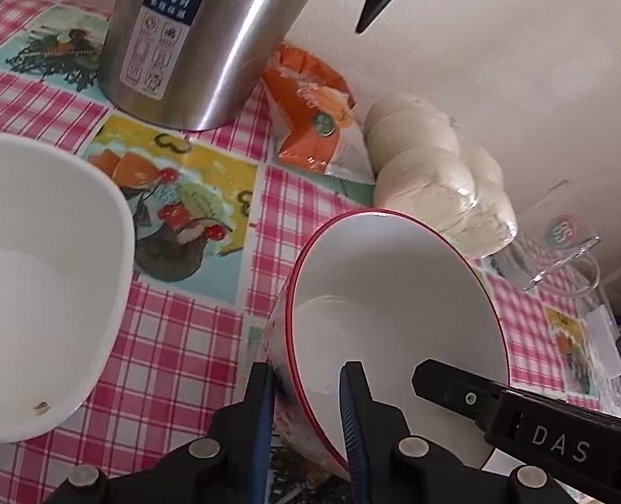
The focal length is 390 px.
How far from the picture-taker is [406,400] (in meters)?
0.182

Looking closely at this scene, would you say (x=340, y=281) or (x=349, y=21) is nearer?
(x=340, y=281)

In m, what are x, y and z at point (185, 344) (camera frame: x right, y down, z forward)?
(-0.060, 0.044, 0.180)

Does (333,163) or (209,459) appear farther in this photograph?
(333,163)

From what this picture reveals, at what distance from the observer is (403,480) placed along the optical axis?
0.227ft

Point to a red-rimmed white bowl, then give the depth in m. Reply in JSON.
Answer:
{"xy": [401, 307], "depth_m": 0.190}

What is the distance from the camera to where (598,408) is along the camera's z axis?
0.384 m

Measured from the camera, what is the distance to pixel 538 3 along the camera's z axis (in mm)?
304

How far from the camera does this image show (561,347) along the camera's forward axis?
15.46 inches

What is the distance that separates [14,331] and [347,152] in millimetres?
251

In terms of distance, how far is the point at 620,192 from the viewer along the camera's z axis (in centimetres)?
48.9

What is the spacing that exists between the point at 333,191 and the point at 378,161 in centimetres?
4.9

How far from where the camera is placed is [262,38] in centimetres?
22.8

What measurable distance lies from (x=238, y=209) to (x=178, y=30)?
4.71 inches

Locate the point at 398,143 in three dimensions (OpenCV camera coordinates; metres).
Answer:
(0.071, -0.088, 0.304)

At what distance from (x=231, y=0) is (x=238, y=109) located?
0.334ft

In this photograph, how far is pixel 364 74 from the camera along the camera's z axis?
0.394 meters

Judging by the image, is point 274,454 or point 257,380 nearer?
point 257,380
